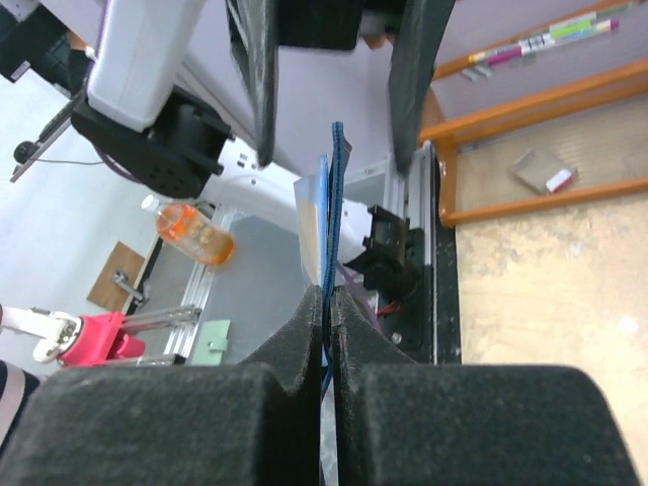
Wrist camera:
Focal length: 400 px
Tell me: pixel (x=109, y=195) or pixel (x=289, y=81), which is nearer the camera? pixel (x=289, y=81)
Is it the case that pixel (x=623, y=156) is closer to the camera than pixel (x=417, y=176)? Yes or no? Yes.
Which is farther out, pixel (x=179, y=20) or pixel (x=44, y=277)? pixel (x=44, y=277)
Say how far pixel (x=289, y=81) is from pixel (x=417, y=176). Answer in m. Leave out the unit. 0.276
